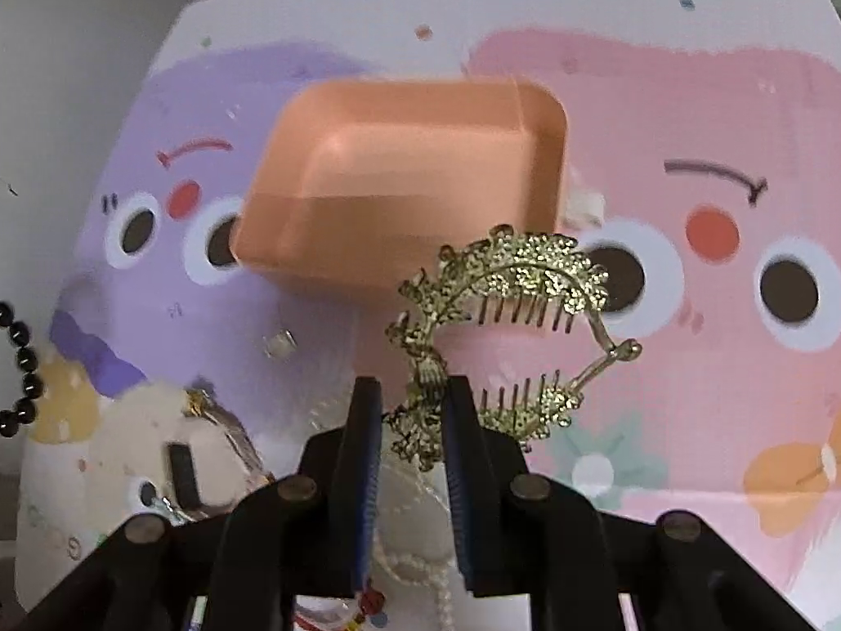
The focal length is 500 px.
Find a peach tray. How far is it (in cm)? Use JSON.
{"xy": [373, 175], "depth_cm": 31.7}
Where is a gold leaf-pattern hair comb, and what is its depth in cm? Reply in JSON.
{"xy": [537, 275], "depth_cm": 14.4}
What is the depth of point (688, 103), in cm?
28.0
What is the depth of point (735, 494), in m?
0.193
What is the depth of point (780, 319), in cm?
21.8
